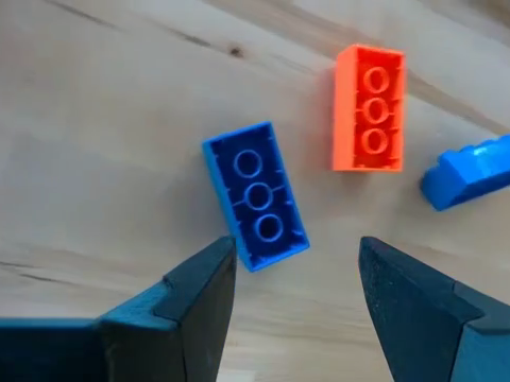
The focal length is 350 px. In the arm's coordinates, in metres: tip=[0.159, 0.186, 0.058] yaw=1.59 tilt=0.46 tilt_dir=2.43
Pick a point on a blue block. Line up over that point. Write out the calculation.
Blue block: at (256, 196)
Where the gripper would land: (256, 233)
Offset right in the image ≈ 0.000 m
Offset up in the image ≈ 0.017 m
Image right, in the arm's axes = (cos(yaw), sin(yaw)) = (cos(1.59), sin(1.59)) = (-0.019, 1.000)
Image up, in the arm's axes = (-sin(yaw), cos(yaw)) = (-1.000, -0.019)
Move = offset right × image right + offset up × image up = 0.000 × (-0.019, 1.000) + 0.017 × (-1.000, -0.019) = (-0.017, 0.000) m
Target = tip + move = (0.159, 0.186) + (-0.017, 0.000) = (0.142, 0.186) m
Length of the move = √((-0.017)² + 0.000²) = 0.017 m
Lined up to begin with (within 0.02 m)? 0.017 < 0.02, so yes
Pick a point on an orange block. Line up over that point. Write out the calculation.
Orange block: at (368, 109)
Where the gripper would land: (256, 233)
Offset right in the image ≈ 0.059 m
Offset up in the image ≈ 0.062 m
Image right, in the arm's axes = (cos(yaw), sin(yaw)) = (cos(1.59), sin(1.59)) = (-0.019, 1.000)
Image up, in the arm's axes = (-sin(yaw), cos(yaw)) = (-1.000, -0.019)
Move = offset right × image right + offset up × image up = 0.059 × (-0.019, 1.000) + 0.062 × (-1.000, -0.019) = (-0.063, 0.058) m
Target = tip + move = (0.159, 0.186) + (-0.063, 0.058) = (0.096, 0.244) m
Length of the move = √((-0.063)² + 0.058²) = 0.086 m
Lined up to begin with (within 0.02 m)? 0.086 ≥ 0.02, so no
